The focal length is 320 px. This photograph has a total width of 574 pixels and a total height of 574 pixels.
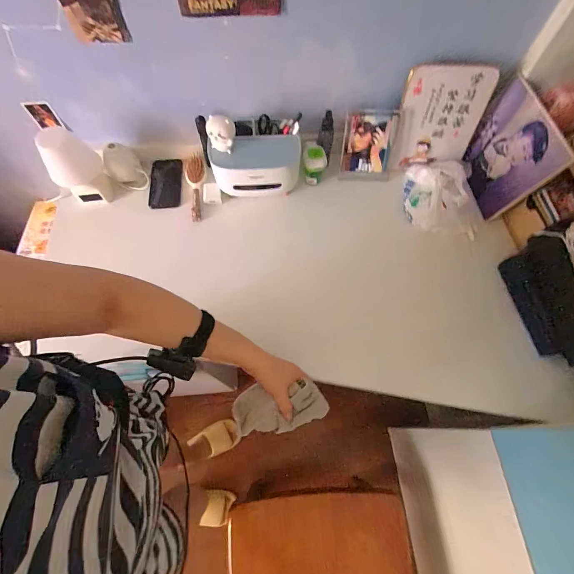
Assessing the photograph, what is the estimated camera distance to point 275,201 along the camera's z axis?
80.4cm

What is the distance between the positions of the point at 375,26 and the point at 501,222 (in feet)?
1.69

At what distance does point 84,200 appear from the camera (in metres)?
0.77

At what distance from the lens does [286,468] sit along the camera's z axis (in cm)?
119.9

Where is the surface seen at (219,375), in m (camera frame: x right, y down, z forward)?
(-0.199, 0.261, 0.941)

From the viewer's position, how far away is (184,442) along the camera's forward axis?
1210 millimetres

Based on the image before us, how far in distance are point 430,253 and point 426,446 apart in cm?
77.7

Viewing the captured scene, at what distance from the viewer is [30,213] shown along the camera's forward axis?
3.024 feet

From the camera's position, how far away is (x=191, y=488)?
1164 millimetres

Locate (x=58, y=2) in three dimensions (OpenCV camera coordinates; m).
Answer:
(-0.403, -0.504, 0.564)

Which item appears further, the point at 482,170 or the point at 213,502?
the point at 213,502

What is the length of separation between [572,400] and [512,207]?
40.2cm

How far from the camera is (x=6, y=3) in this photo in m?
0.57

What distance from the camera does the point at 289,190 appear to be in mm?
783

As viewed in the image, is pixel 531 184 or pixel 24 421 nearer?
pixel 24 421

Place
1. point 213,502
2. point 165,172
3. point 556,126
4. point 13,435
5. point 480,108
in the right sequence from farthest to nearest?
point 213,502 → point 165,172 → point 480,108 → point 556,126 → point 13,435

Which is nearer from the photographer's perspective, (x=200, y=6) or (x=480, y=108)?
(x=200, y=6)

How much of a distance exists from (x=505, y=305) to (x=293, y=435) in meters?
0.88

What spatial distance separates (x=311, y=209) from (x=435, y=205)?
0.30 metres

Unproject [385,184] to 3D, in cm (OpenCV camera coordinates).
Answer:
(24.8, -25.9, 80.6)

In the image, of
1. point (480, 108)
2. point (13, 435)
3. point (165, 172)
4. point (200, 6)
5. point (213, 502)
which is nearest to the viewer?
point (13, 435)

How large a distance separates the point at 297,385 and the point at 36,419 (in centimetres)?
34.1

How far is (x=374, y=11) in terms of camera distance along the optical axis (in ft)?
2.17
